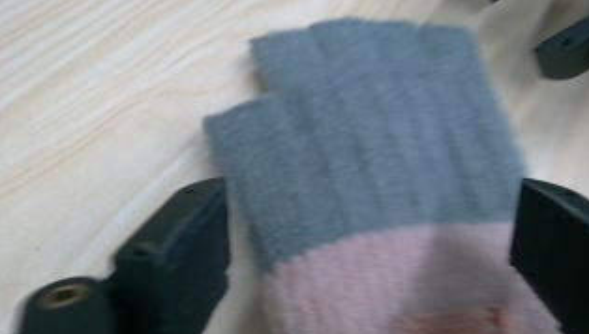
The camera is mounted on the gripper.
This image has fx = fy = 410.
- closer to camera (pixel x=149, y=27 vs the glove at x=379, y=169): The glove at x=379, y=169.
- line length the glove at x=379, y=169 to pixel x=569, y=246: 75 millimeters.
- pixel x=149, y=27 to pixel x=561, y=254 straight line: 174 millimeters.
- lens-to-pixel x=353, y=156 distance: 146 millimeters.
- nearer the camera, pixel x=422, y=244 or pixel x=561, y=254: Pixel x=561, y=254.
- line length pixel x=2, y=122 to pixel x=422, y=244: 151 millimeters.
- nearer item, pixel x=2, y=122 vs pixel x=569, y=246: Pixel x=569, y=246.
